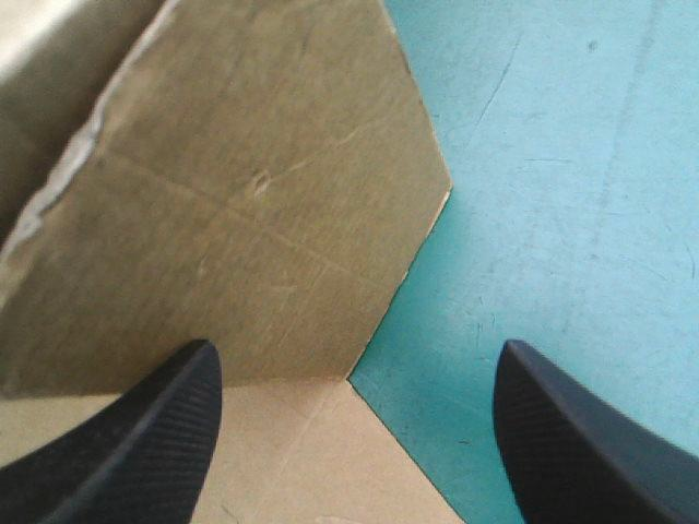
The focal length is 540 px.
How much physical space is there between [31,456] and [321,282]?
0.325ft

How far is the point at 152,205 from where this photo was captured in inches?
3.59

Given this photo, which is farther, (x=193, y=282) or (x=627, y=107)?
(x=627, y=107)

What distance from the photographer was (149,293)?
0.101 m

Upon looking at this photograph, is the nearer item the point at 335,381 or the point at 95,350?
the point at 95,350

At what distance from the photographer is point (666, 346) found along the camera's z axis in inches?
8.24

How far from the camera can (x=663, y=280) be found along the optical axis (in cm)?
21.4

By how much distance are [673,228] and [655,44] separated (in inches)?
3.15

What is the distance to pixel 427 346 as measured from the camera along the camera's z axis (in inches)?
9.24

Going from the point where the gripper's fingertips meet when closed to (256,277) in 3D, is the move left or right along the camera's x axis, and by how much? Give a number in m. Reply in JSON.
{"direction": "left", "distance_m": 0.024}

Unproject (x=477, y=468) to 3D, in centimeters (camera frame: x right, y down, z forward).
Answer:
(5.2, 9.4, 21.9)

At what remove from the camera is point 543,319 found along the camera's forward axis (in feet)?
0.734

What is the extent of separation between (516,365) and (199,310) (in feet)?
0.219

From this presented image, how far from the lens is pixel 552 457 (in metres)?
0.092

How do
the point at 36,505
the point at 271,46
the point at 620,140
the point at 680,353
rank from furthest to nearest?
the point at 620,140 > the point at 680,353 > the point at 271,46 > the point at 36,505

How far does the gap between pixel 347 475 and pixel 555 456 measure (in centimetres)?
16.1

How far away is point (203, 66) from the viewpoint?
0.085 metres

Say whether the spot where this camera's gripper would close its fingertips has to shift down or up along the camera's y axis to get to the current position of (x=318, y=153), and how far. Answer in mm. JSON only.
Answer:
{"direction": "up", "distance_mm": 51}

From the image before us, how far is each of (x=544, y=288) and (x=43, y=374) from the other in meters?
0.189

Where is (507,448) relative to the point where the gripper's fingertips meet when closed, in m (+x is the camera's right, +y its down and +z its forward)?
(0.031, 0.011, -0.010)

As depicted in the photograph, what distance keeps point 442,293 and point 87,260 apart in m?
0.173

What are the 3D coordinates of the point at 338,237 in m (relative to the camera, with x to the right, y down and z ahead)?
(-0.003, 0.000, 0.158)

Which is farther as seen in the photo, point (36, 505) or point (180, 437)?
point (180, 437)

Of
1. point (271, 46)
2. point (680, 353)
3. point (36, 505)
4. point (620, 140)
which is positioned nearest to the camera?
point (36, 505)

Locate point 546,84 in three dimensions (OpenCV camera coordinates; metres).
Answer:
(0.088, -0.068, 0.242)

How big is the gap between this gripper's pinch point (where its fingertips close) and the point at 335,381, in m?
0.120

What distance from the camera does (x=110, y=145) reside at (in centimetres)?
7.8
